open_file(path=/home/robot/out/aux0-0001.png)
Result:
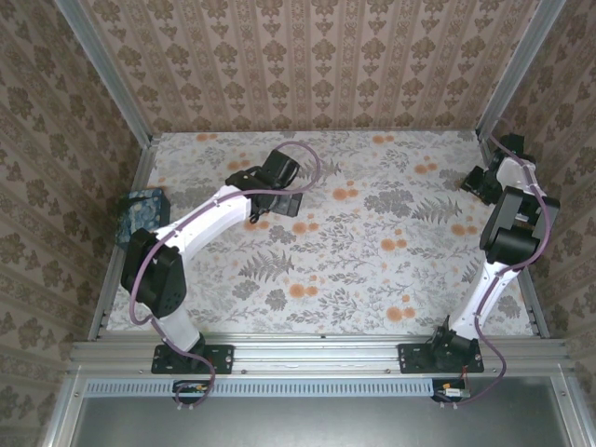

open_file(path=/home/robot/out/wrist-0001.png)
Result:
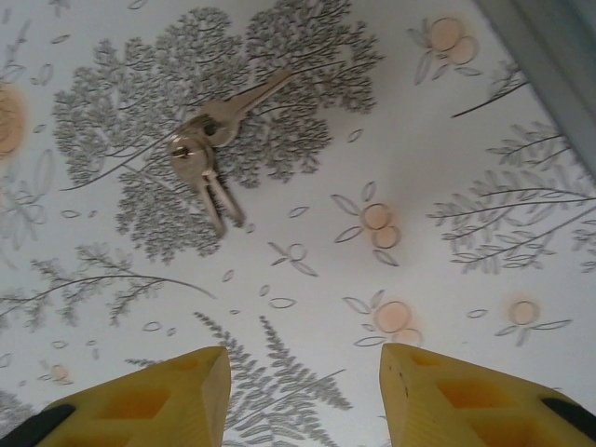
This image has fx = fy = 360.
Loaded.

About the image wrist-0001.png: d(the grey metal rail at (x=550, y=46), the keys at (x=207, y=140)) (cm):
11
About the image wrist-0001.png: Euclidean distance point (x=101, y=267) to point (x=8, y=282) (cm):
5
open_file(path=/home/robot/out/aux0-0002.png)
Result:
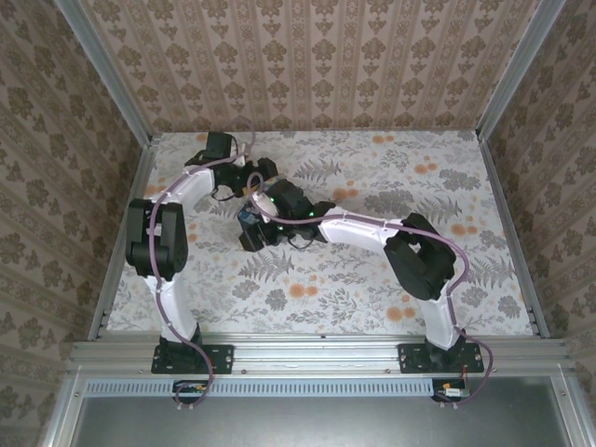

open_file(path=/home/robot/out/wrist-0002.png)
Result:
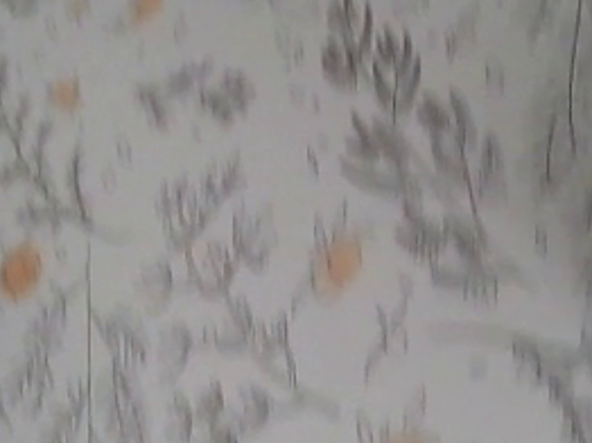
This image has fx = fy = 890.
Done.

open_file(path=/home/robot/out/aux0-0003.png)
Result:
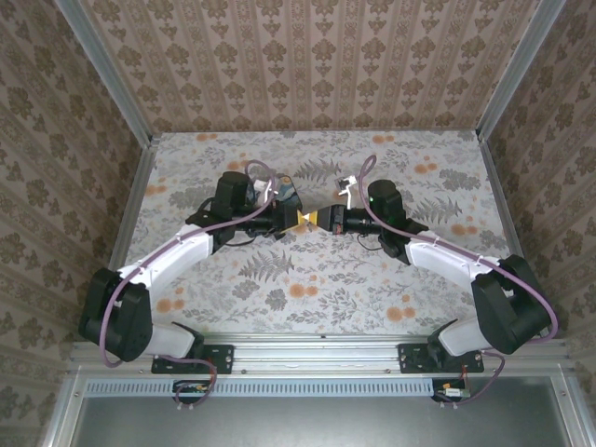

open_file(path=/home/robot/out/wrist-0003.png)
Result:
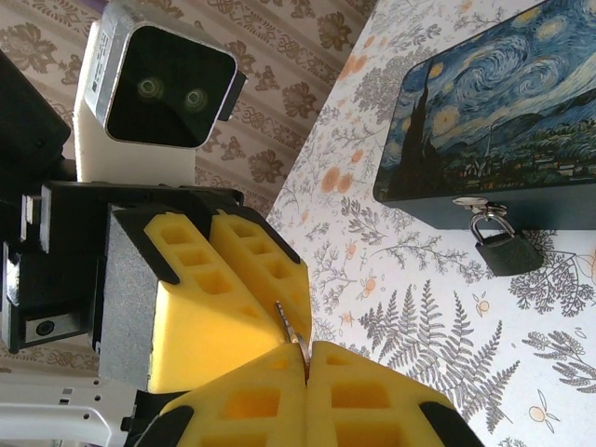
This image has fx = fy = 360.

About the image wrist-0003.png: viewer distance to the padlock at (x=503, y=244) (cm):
24
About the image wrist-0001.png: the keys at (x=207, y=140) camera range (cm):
13
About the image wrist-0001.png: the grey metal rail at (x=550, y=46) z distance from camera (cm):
11
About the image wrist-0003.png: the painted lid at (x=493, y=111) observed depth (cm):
23
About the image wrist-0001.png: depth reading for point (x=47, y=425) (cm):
6
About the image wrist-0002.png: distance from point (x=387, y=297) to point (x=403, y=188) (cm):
3
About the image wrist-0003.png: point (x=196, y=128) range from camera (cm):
15
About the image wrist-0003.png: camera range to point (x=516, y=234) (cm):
24
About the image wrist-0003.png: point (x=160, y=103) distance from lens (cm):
13
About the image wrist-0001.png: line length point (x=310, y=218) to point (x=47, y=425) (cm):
9
